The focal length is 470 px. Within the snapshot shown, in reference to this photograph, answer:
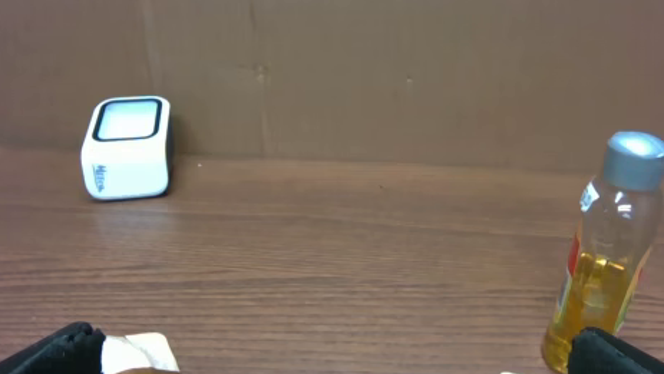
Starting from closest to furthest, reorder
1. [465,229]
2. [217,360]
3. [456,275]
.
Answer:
[217,360] → [456,275] → [465,229]

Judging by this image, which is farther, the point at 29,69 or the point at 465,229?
the point at 29,69

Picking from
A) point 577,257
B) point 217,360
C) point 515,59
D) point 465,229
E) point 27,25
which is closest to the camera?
point 577,257

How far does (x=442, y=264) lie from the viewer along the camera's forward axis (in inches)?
16.51

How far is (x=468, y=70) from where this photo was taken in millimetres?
562

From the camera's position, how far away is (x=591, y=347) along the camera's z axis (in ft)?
0.289

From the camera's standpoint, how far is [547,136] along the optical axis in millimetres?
585

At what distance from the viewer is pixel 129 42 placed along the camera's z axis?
23.86 inches

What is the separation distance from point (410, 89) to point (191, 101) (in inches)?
11.51

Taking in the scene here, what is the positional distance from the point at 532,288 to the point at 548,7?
0.330m

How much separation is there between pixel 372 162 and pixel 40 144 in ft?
1.616

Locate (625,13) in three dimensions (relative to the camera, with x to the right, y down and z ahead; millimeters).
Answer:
(336, -198, 512)

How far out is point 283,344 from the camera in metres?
0.337

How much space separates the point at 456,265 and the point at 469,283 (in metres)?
0.025

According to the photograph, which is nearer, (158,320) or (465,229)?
(158,320)

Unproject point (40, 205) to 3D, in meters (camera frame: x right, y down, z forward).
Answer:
(-0.326, 0.021, 0.530)

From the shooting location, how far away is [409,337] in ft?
1.118

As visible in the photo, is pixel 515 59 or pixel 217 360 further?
pixel 515 59

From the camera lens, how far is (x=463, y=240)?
45.2cm

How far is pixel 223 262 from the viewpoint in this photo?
42.8 centimetres

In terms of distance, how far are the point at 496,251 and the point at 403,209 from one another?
4.49 inches

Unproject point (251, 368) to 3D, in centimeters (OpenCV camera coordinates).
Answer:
(-5.4, 12.3, 31.8)

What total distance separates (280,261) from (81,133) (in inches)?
16.88
